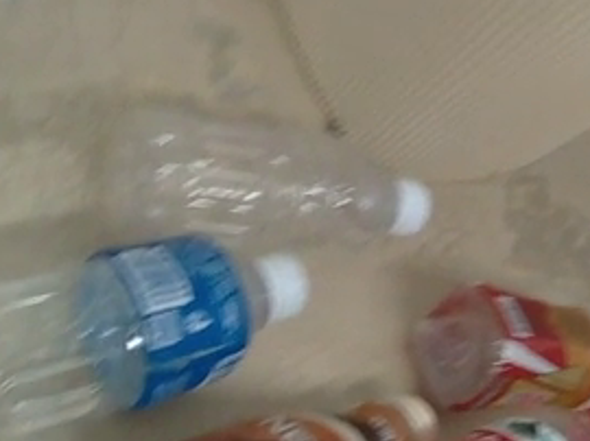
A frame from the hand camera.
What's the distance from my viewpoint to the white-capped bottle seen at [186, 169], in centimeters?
It's 37.8 cm away.
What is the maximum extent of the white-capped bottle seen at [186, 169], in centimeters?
It's 16.4 cm long.
